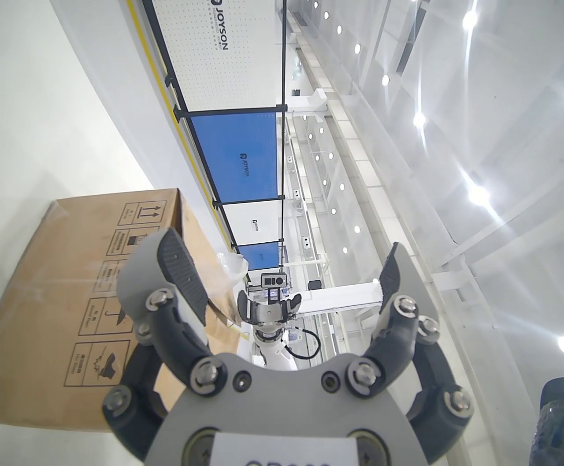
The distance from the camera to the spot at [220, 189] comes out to 3.24 metres.
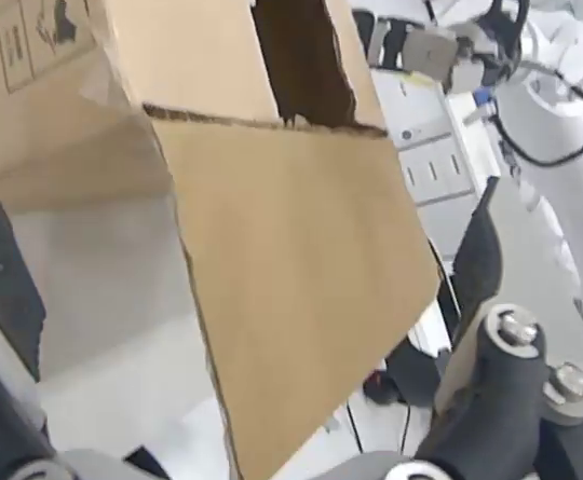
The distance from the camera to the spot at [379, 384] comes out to 2.07 metres.
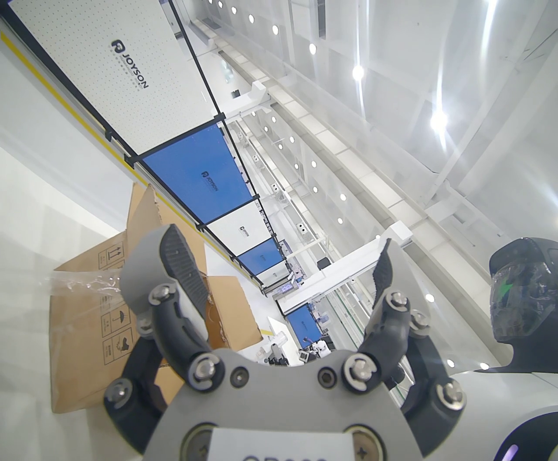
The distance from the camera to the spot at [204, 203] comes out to 3.27 metres.
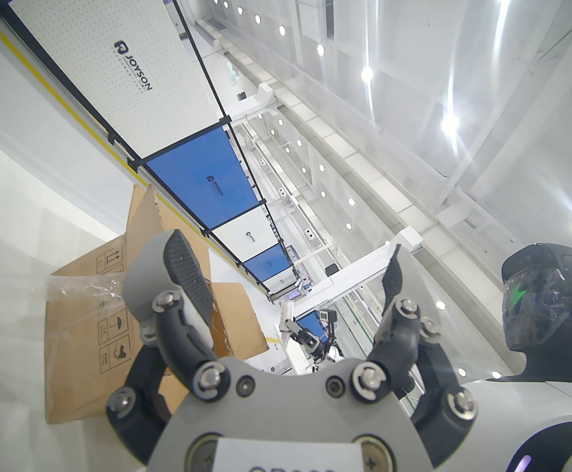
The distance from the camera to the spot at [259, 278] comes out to 5.92 metres.
